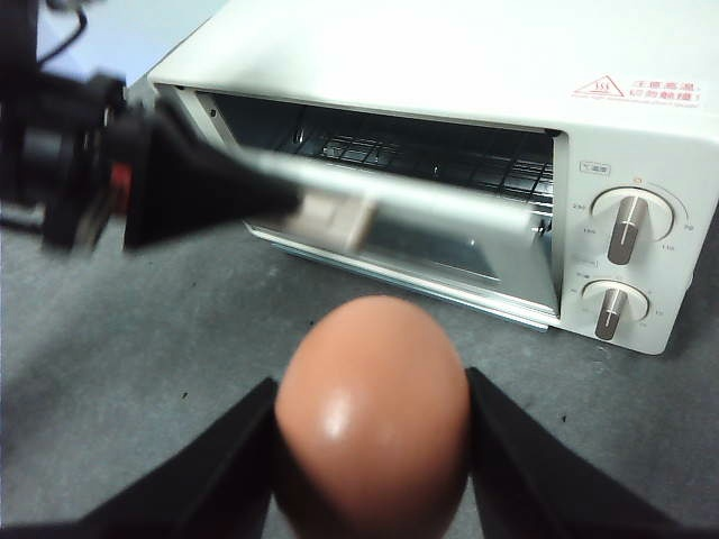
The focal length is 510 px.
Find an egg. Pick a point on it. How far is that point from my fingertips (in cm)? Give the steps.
Where the fingertips would meet: pixel (372, 389), depth: about 12.3 cm
Egg: pixel (373, 401), depth: about 9.2 cm
Ahead = object depth - fingertip depth = 9.2 - 12.3 = -3.1 cm
Right of the fingertips: about 0.0 cm
Down from the fingertips: about -0.5 cm
Distance = sqrt(ahead^2 + right^2 + down^2) = sqrt((-3.1)^2 + 0.0^2 + (-0.5)^2) = 3.1 cm
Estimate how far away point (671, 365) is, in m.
0.34
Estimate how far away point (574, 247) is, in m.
0.28
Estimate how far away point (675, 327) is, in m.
0.36
